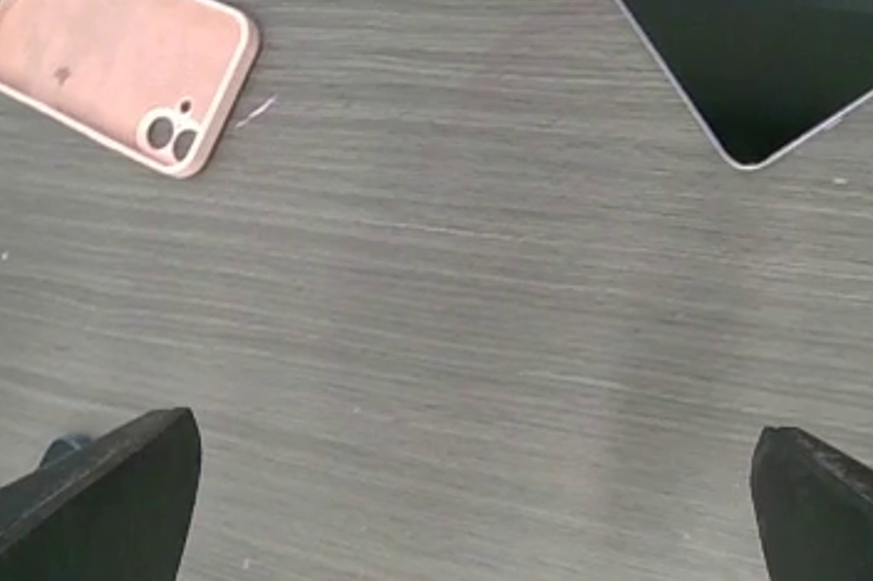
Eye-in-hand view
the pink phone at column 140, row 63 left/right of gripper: left
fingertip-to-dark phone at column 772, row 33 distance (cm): 26.6
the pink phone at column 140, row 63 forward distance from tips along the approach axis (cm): 31.4
